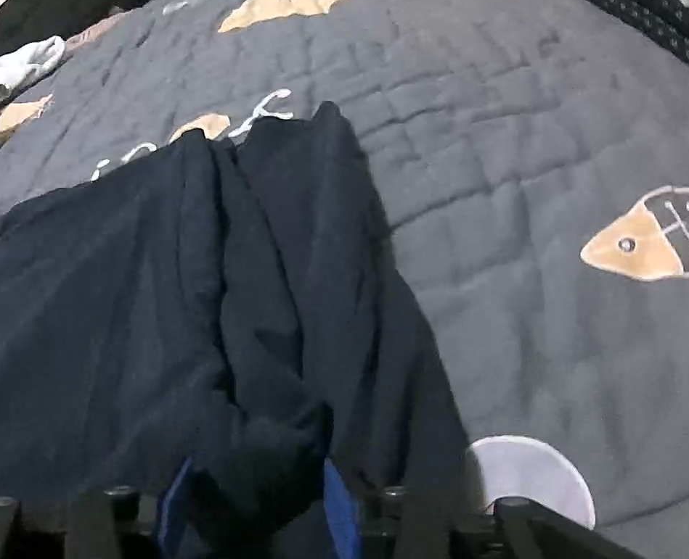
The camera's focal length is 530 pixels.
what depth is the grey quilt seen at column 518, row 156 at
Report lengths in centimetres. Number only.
28.9
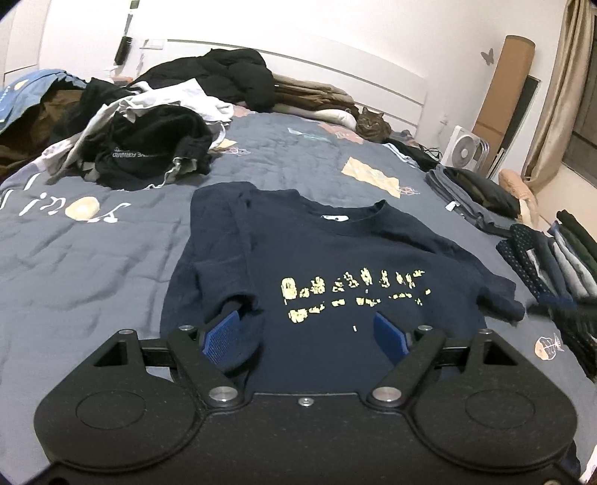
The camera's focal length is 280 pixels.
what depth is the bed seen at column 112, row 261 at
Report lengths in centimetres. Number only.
26.2
